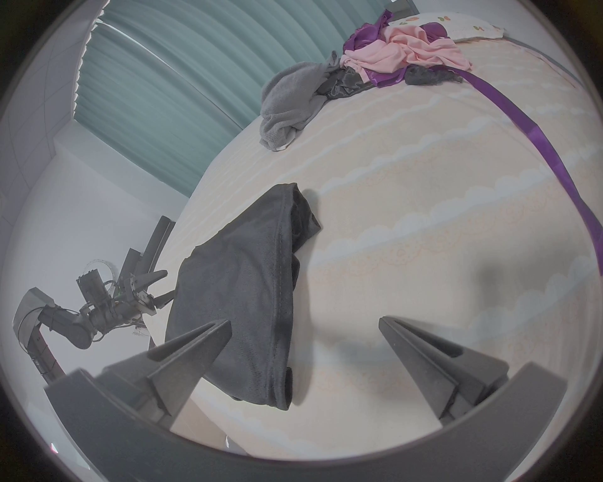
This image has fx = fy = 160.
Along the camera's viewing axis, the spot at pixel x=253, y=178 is 0.327 meters out.
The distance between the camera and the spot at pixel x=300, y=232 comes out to 0.148 meters.
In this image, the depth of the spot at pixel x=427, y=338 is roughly 0.055 meters.
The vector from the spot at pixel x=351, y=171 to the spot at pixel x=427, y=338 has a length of 0.157 meters.
